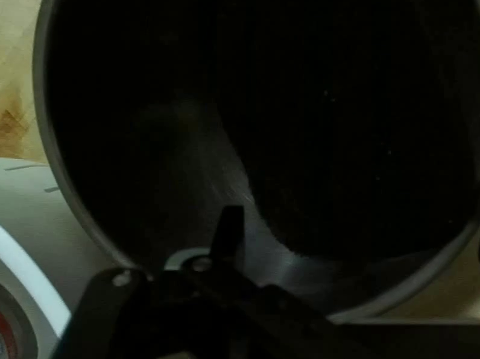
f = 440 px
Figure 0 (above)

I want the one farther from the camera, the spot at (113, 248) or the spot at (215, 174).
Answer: The spot at (215, 174).
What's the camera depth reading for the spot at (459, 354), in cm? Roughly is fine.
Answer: 8 centimeters.
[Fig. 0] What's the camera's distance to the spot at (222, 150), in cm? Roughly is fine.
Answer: 30 centimeters.
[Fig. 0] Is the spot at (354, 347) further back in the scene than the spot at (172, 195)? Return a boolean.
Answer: False
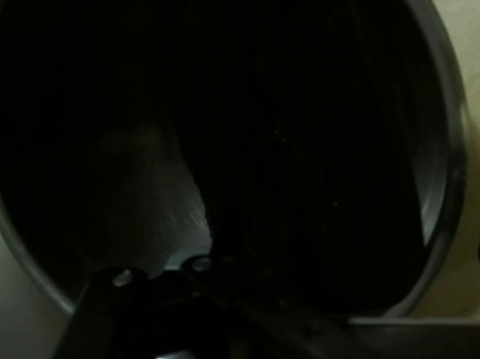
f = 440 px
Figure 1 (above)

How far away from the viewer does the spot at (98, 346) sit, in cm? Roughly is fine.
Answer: 9 centimeters.
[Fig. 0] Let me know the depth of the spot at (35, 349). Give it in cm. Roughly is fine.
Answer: 28 centimeters.
